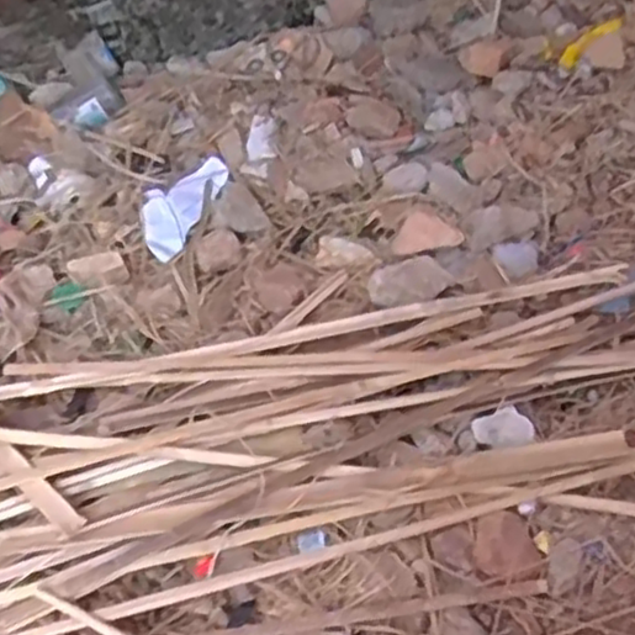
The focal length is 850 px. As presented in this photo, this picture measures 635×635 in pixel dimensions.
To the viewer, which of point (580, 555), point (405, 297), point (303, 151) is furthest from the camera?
point (303, 151)

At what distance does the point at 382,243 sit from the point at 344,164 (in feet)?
0.570

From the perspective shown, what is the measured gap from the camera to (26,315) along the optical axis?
1.094 meters

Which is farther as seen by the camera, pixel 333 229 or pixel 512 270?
pixel 333 229

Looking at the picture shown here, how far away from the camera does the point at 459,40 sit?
4.772 feet

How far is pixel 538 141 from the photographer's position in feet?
3.888

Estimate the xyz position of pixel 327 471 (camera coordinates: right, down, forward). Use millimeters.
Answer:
(11, 164, 901)

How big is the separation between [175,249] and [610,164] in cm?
61.1

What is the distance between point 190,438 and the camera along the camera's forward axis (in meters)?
0.927

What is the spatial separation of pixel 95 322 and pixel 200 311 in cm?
13.6

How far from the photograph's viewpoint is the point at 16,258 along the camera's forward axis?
1.222m

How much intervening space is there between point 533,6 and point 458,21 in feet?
0.425

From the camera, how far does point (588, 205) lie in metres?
1.135

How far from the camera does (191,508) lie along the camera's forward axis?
0.890 metres

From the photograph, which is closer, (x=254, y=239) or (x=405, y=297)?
(x=405, y=297)

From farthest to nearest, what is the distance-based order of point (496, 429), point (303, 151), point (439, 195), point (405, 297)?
1. point (303, 151)
2. point (439, 195)
3. point (405, 297)
4. point (496, 429)

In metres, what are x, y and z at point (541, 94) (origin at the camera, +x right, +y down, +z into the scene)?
(0.339, -0.337, 1.265)

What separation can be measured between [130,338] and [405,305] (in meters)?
0.343

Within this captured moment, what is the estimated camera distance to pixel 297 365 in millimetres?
996

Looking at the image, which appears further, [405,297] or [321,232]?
[321,232]

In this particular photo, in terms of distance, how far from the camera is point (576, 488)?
0.867 m

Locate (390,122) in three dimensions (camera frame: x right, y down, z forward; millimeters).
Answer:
(110, -293, 1277)

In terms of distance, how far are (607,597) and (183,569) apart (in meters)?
0.446
